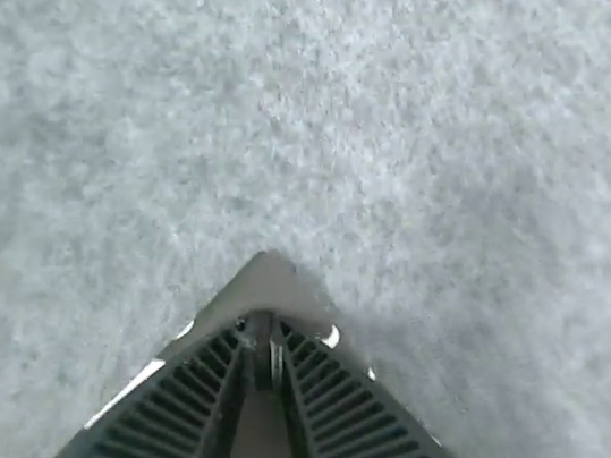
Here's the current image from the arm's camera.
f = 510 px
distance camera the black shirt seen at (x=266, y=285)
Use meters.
0.129 meters
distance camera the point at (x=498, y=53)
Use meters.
0.165 meters
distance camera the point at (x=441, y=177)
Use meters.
0.156 meters
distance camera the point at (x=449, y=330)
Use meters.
0.152 meters
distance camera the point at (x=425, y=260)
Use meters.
0.152 meters
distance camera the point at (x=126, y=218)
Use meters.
0.132 meters
